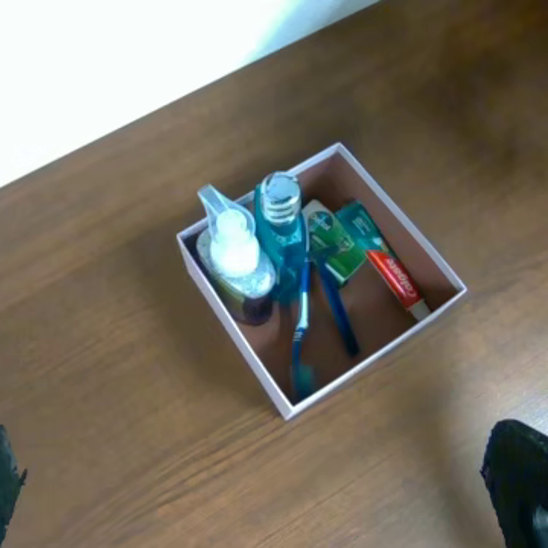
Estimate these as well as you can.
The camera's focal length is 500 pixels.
Input: How much approach distance remains between the fingertips and the bottle seen at (236, 264)?
A. 174 mm B. 303 mm C. 100 mm D. 57 mm
Output: B. 303 mm
Input: Advance the TCP 300 mm along its approach direction: would it remain short of the toothpaste tube seen at (355, 219)?
A. Yes B. No
Output: A. Yes
Input: At what distance from the camera does the green packet seen at (332, 241) appear?
A. 524 mm B. 318 mm
Output: A. 524 mm
